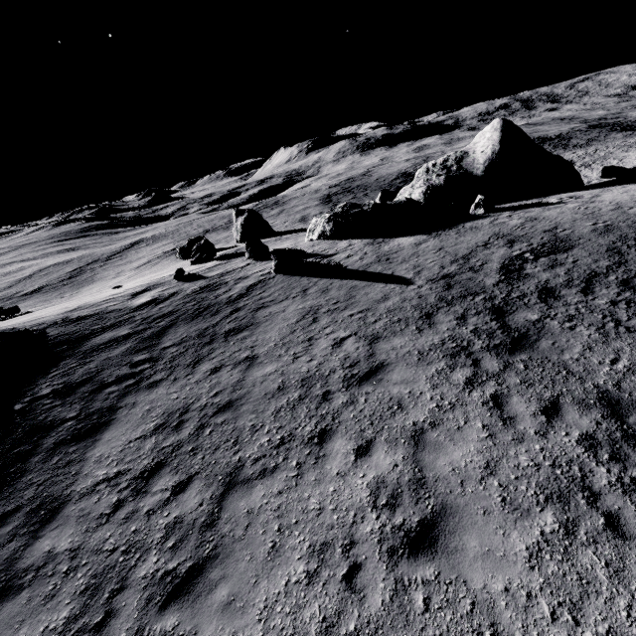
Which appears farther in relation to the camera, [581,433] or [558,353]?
[558,353]

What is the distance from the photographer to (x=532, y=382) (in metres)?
7.60

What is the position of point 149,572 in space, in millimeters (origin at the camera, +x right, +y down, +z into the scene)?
(-3015, 4562, 5691)

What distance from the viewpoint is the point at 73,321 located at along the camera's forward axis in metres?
16.2

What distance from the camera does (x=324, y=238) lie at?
23109 mm

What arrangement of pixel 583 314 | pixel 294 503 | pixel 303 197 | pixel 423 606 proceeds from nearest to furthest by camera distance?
pixel 423 606, pixel 294 503, pixel 583 314, pixel 303 197

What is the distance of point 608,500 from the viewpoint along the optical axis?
5.19 metres

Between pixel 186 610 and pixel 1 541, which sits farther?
pixel 1 541

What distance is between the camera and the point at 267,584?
5.18m

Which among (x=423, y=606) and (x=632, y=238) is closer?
(x=423, y=606)

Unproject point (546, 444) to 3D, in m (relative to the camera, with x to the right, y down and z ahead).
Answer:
(4.46, 2.48, 6.22)

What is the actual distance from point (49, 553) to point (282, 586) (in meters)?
5.01

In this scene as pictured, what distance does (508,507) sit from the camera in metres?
5.42

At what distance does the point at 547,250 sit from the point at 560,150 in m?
64.7

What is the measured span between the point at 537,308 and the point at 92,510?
1308cm

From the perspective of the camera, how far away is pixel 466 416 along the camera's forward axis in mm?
7141

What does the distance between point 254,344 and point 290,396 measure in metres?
3.30

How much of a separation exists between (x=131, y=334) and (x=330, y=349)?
30.8ft

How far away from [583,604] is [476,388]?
4.15 meters

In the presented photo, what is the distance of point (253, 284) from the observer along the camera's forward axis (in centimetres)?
1661

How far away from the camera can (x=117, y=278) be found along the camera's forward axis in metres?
48.2

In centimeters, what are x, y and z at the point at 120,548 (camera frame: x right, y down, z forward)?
(-383, 447, 618)

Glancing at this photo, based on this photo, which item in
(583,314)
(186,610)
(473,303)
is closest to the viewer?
(186,610)
